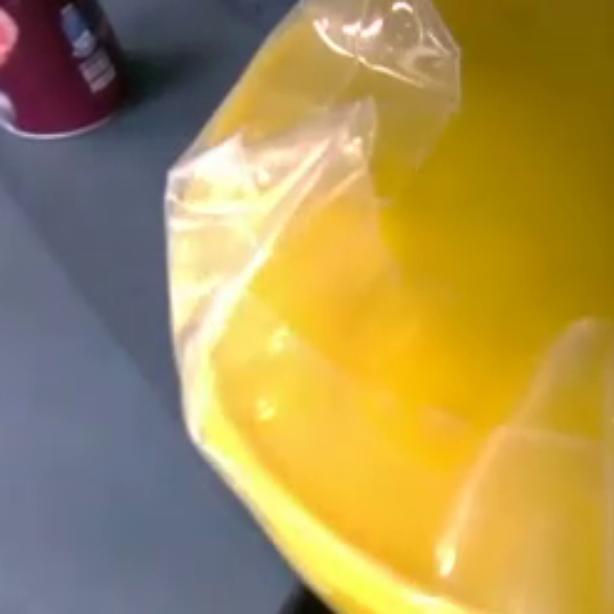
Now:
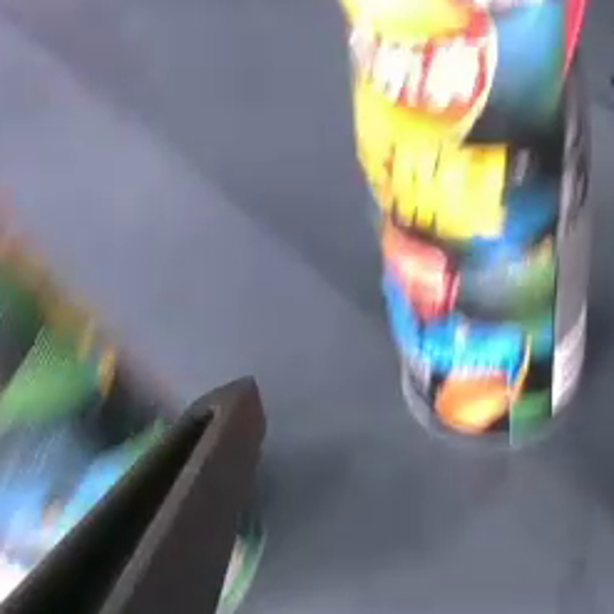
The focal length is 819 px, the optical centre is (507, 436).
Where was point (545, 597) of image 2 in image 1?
out of view
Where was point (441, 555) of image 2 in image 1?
out of view
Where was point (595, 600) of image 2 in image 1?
out of view
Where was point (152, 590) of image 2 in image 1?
on the gripper
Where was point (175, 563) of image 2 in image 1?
on the gripper
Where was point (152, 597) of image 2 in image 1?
on the gripper
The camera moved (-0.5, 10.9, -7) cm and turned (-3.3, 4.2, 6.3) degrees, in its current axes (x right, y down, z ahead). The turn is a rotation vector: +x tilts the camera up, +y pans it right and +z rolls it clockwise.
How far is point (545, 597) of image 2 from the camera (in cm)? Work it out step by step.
Match in image 1: out of view, so can't triangulate
Estimated depth ~ 26.4 cm
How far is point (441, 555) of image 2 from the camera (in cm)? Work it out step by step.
Match in image 1: out of view, so can't triangulate
Estimated depth ~ 27.1 cm
